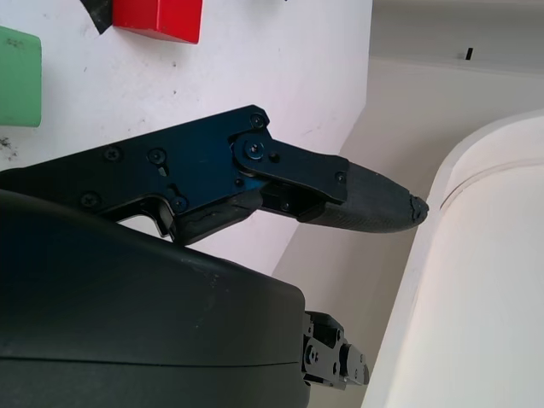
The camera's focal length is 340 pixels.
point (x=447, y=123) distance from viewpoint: 1.31 m
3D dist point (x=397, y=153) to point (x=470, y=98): 0.43 m
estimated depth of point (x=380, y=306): 0.97 m
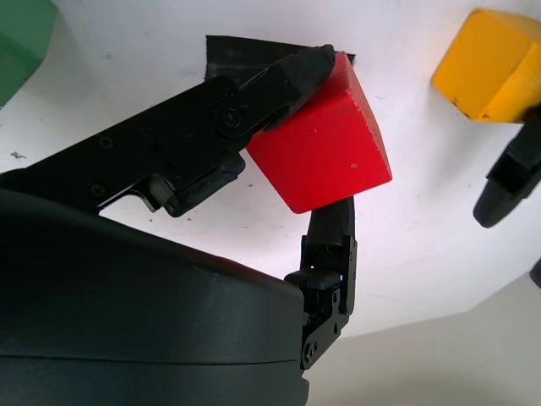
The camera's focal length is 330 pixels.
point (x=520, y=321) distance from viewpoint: 1.19 m
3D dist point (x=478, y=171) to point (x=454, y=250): 0.19 m
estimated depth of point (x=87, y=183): 0.07 m
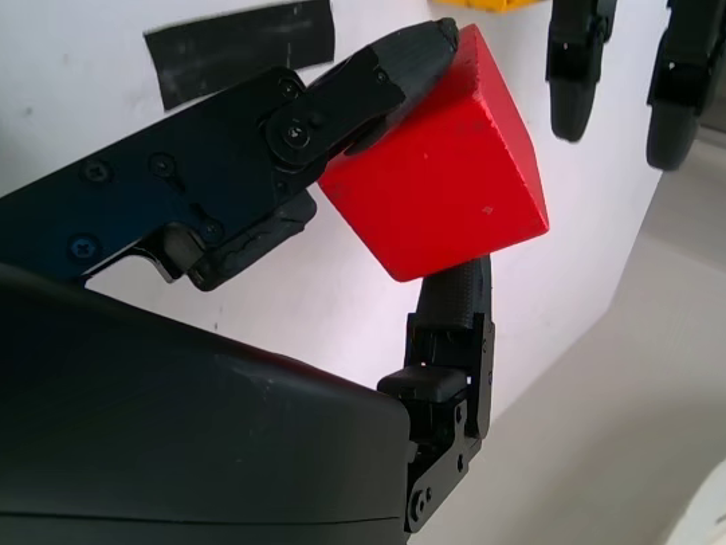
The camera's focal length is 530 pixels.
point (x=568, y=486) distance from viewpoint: 1.01 m
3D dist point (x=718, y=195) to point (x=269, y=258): 1.82 m
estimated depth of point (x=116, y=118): 0.19 m
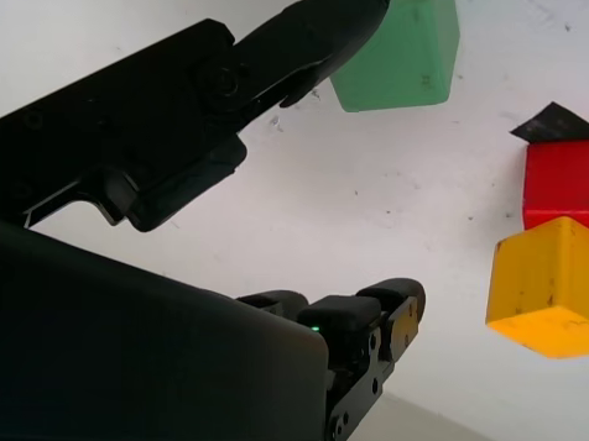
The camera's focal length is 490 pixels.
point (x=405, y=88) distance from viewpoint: 0.20 m
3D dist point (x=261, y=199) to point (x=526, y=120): 0.22 m
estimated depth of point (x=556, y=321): 0.22 m
